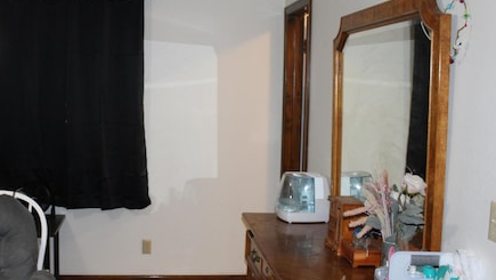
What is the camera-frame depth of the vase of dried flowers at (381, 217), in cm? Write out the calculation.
Edges: (383, 170), (383, 263)
Actual size across the line of sight ≈ 33.2 cm
Size in pixels = 263 − 170 = 93 px
Focal length ≈ 550 px
Distance = focal length × actual size / size in pixels = 550 × 33.2 / 93 = 196.3 cm
